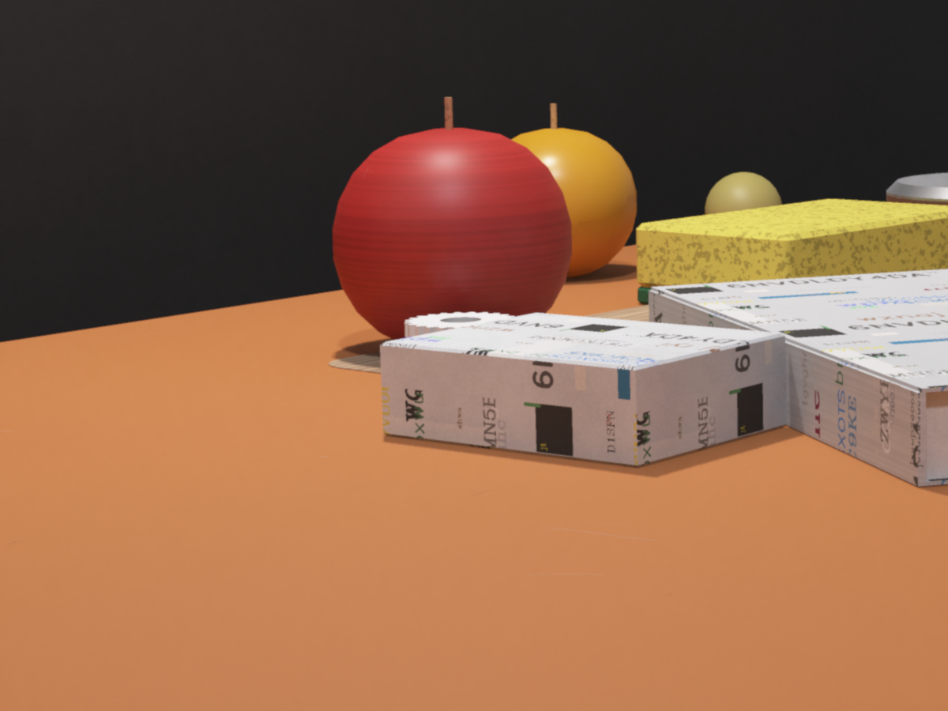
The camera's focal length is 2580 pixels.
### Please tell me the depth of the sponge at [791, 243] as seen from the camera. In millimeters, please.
892 mm

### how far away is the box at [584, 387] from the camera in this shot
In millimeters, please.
649 mm

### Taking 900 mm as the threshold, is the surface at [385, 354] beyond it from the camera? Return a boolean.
false

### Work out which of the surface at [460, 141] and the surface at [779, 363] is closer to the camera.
the surface at [779, 363]

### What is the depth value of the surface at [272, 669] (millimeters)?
468 mm

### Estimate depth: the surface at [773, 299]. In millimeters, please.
769 mm

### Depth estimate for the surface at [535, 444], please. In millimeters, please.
662 mm

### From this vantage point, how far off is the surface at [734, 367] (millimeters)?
671 mm

